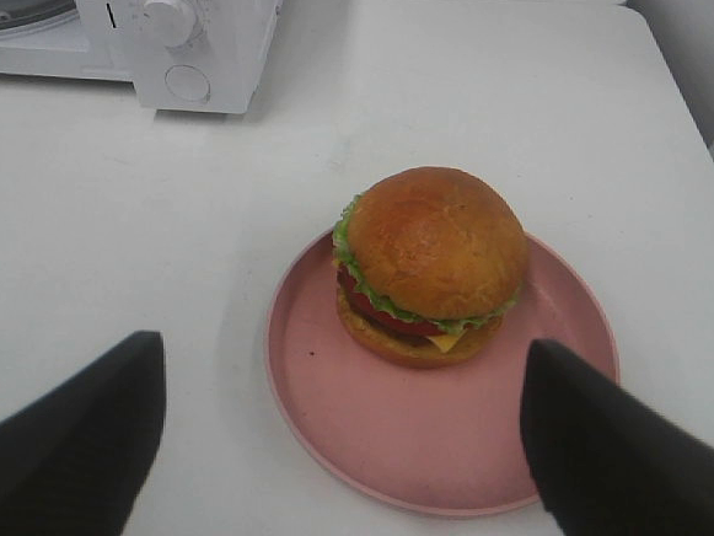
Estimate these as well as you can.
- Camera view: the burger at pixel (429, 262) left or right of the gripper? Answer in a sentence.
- In the photo, the burger at pixel (429, 262) is found to the right of the gripper.
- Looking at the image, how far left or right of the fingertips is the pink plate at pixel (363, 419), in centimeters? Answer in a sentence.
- The lateral offset of the pink plate at pixel (363, 419) from the gripper fingertips is 1.1 cm right.
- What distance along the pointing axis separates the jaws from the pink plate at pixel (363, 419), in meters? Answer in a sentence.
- In the gripper's forward direction, the gap from the tips to the pink plate at pixel (363, 419) measures 0.187 m.
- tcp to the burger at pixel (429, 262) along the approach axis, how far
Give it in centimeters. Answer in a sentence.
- Ignoring sideways offset, the burger at pixel (429, 262) is ahead of the fingertips along the gripper's axis by 19.8 cm.
